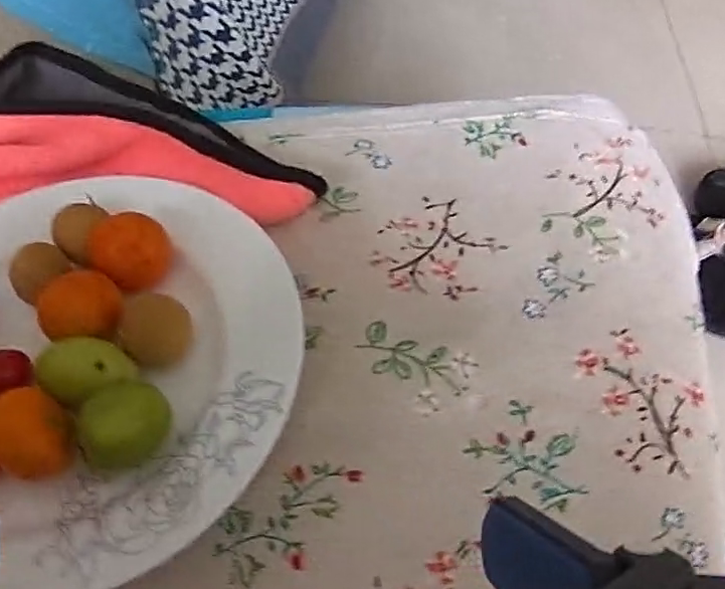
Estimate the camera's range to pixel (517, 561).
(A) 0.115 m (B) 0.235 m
(A)
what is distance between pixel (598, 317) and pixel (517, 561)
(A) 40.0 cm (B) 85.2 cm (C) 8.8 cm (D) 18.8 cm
(D)
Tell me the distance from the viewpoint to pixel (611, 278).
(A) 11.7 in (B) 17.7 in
(A)
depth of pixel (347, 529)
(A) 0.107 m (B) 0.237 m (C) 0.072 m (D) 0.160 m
(B)
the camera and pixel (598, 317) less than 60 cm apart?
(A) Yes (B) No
(A)
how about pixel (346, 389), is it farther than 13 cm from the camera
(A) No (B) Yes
(B)
